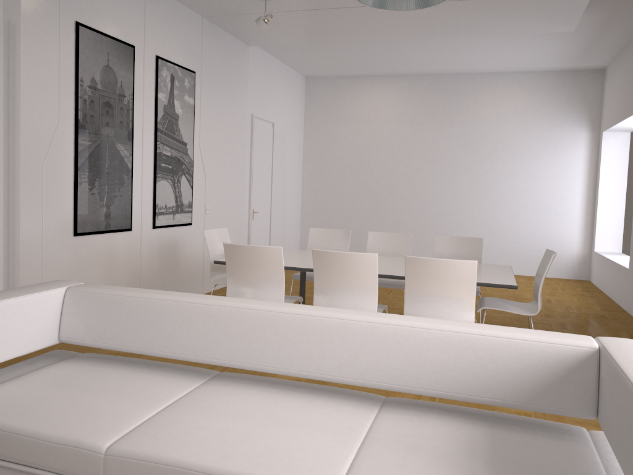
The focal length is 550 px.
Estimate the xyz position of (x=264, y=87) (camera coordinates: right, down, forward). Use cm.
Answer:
(-82, -220, 871)

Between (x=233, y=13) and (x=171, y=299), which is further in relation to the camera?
(x=233, y=13)

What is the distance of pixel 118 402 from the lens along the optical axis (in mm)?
2046

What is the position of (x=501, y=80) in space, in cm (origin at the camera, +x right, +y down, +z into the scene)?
(319, -252, 948)

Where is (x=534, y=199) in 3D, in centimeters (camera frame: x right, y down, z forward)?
(375, -46, 942)

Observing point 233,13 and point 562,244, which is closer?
point 233,13

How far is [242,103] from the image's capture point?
7.57 m

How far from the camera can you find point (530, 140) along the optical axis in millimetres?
9390

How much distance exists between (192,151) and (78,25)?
6.74ft

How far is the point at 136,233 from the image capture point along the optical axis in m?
5.45

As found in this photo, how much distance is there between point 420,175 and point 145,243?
19.0ft

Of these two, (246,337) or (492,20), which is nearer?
(246,337)

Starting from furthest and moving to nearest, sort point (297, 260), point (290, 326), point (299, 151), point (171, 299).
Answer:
1. point (299, 151)
2. point (297, 260)
3. point (171, 299)
4. point (290, 326)

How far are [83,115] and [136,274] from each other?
1660 mm

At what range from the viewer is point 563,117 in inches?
363

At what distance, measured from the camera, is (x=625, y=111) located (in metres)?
7.42

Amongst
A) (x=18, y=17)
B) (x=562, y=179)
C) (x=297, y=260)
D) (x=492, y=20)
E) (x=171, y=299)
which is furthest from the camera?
(x=562, y=179)

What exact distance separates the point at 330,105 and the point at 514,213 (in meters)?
3.90

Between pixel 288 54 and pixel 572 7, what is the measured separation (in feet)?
14.6

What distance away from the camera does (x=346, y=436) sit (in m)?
1.83

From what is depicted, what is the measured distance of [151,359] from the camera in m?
4.22

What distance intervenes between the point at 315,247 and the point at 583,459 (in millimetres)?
4348

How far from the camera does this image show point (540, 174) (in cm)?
937
